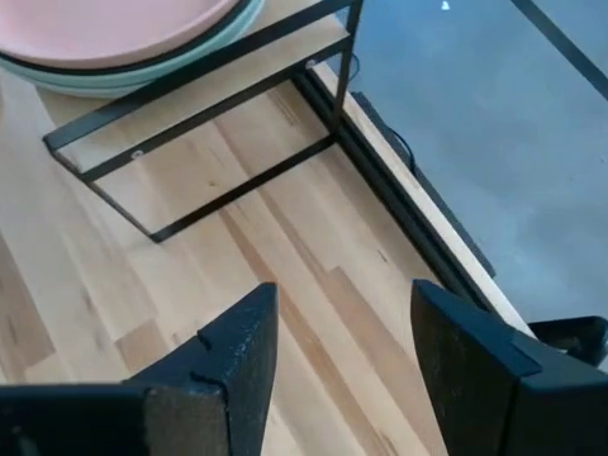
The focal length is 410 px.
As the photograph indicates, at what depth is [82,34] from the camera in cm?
22.2

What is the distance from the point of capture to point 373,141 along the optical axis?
40.9cm

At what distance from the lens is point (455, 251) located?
37.8cm

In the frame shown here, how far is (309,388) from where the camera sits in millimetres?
351

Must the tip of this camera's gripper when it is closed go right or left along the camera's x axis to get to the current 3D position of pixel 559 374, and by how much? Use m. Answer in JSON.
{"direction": "right", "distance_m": 0.026}

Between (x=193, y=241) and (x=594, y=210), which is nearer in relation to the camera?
(x=193, y=241)

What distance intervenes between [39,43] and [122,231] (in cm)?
20.0

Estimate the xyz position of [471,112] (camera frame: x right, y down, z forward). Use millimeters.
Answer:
(588, -406, 1428)

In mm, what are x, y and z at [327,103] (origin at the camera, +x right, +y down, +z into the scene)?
(24, -126, 415)

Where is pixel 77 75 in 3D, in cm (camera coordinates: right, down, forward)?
(-11.9, -8.0, 21.6)

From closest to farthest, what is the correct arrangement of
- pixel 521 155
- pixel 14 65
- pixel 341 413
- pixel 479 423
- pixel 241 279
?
pixel 479 423
pixel 14 65
pixel 341 413
pixel 241 279
pixel 521 155

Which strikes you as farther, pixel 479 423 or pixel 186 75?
pixel 186 75

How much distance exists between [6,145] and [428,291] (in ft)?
1.510

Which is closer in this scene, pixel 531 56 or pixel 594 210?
pixel 594 210

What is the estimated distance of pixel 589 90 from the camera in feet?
4.848

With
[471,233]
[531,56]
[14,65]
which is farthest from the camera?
[531,56]

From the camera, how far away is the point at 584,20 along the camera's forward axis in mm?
1579

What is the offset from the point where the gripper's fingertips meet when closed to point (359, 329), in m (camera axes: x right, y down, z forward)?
(0.038, 0.072, 0.258)

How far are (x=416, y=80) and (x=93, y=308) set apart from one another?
138.3cm

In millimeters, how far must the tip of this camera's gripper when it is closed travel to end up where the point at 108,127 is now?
179

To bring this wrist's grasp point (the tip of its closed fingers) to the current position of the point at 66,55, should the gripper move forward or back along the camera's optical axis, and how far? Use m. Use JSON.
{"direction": "forward", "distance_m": 0.098}

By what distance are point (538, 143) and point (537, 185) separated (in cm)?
16.2

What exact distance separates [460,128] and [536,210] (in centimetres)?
36.9

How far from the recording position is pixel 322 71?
42.6 centimetres

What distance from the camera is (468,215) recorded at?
130.3 centimetres

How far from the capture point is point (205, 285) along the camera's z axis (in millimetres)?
374

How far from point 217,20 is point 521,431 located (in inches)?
9.15
